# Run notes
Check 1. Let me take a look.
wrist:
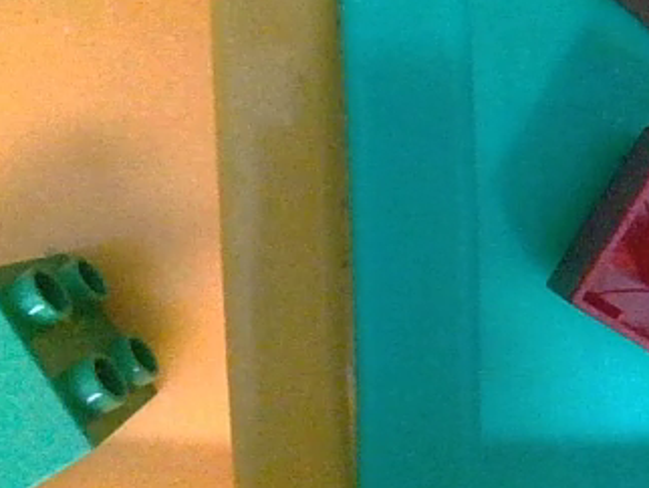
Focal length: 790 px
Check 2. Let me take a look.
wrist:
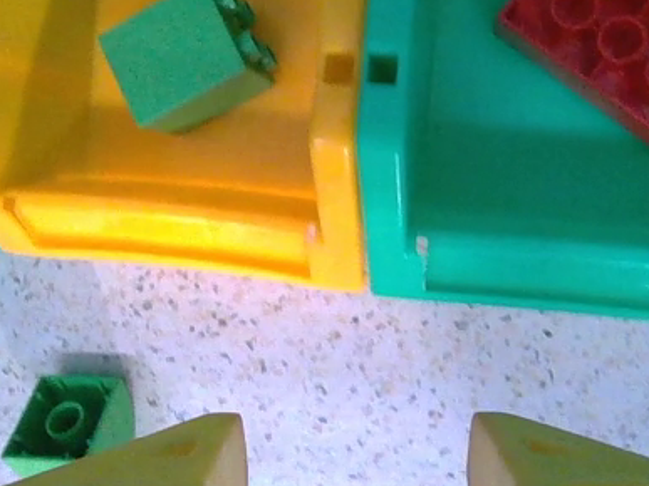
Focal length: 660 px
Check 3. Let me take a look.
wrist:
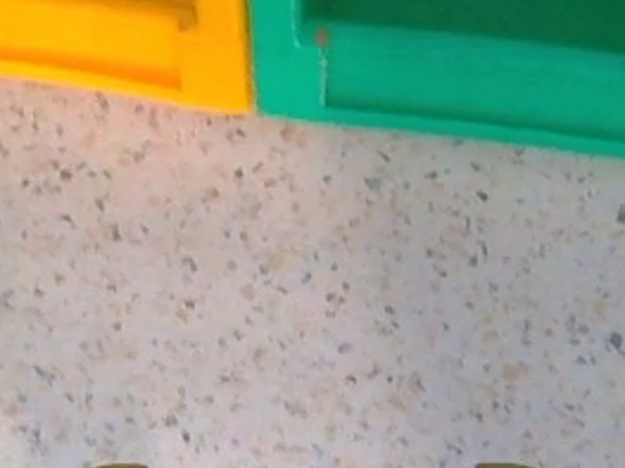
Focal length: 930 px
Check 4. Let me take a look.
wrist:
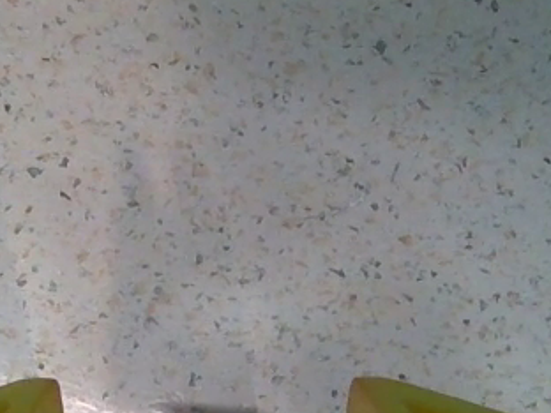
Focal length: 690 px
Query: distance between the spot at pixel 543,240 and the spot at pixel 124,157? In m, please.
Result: About 0.128m
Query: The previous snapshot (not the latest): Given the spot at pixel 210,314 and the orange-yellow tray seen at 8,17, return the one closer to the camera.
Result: The orange-yellow tray seen at 8,17
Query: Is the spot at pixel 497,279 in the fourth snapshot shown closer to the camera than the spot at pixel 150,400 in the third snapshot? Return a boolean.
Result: True
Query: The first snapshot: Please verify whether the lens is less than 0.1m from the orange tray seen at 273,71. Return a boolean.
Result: True
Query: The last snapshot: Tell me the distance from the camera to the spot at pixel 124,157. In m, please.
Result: About 0.206m
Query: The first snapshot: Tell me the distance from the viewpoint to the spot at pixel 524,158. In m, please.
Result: About 0.138m
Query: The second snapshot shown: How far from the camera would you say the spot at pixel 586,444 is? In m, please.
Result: About 0.078m
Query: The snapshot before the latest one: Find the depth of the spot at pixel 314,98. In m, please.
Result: About 0.202m
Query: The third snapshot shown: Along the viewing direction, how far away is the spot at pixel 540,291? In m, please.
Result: About 0.237m
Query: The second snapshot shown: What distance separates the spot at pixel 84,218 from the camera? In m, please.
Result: About 0.195m
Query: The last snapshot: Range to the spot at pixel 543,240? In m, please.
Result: About 0.217m
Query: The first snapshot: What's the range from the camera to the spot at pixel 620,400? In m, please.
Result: About 0.140m
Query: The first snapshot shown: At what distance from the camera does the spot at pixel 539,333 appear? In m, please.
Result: About 0.140m
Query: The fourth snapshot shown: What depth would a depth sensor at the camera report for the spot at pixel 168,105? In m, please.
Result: About 0.204m
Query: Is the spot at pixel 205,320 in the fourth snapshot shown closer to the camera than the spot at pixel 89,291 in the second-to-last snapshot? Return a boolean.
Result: True
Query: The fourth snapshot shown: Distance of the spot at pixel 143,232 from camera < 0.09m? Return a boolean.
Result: False
